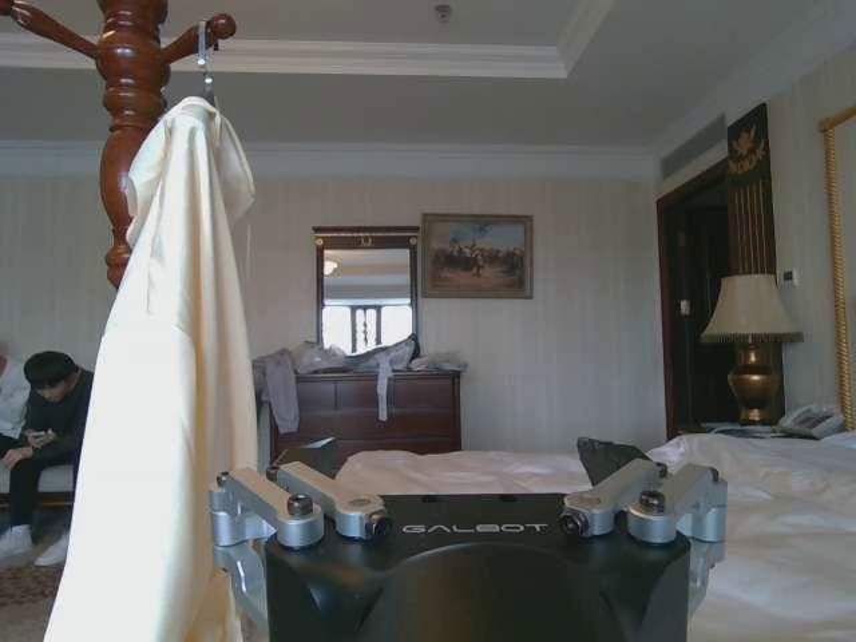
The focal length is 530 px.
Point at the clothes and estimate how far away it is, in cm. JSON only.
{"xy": [169, 401], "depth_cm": 40.8}
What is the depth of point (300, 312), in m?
3.711
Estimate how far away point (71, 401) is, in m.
2.726
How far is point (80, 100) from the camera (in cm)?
309.4
